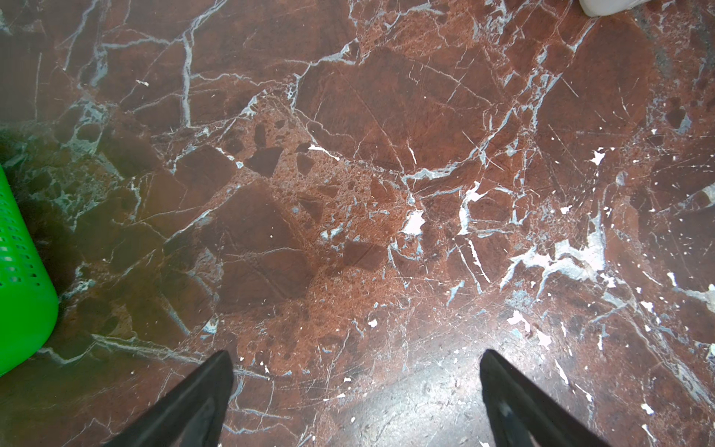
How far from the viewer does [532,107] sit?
208 millimetres

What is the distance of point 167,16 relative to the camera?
22.4 centimetres

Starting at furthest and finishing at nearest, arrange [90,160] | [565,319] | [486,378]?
[90,160] → [565,319] → [486,378]

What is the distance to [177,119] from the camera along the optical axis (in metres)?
0.212

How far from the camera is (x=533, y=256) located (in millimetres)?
194

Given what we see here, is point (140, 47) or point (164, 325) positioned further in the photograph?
point (140, 47)

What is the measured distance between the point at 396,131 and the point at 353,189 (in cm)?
5.8

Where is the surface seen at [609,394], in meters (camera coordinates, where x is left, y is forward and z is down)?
(-0.183, 0.181, 0.117)

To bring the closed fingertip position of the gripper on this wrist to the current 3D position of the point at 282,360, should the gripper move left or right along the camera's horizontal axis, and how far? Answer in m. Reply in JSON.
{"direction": "left", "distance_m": 0.054}

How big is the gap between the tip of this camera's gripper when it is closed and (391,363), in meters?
0.107

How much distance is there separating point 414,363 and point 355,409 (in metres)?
0.054

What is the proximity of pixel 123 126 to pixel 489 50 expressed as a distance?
1.041ft

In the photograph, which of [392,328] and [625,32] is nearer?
[392,328]

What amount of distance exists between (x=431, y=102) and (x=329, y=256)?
14.6cm

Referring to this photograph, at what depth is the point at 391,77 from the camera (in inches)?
8.40

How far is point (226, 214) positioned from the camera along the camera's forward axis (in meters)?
0.202

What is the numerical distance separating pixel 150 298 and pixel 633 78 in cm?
42.7

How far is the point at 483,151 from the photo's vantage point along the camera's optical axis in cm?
20.4

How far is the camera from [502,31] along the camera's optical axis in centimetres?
21.7

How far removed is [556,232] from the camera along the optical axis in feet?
0.642

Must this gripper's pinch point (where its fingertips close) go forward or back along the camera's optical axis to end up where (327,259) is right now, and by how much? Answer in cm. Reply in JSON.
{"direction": "forward", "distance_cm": 10.2}

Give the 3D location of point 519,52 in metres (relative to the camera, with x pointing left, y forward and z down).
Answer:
(-0.139, 0.214, -0.136)

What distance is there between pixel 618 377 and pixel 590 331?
3.4 cm

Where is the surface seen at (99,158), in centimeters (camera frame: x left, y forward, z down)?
(21.5, 20.9, -5.0)

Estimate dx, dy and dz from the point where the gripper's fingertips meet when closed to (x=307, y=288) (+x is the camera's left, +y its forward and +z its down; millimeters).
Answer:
(37, 100, -4)

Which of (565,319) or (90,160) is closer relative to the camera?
(565,319)

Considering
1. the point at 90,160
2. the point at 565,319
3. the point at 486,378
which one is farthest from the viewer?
the point at 90,160
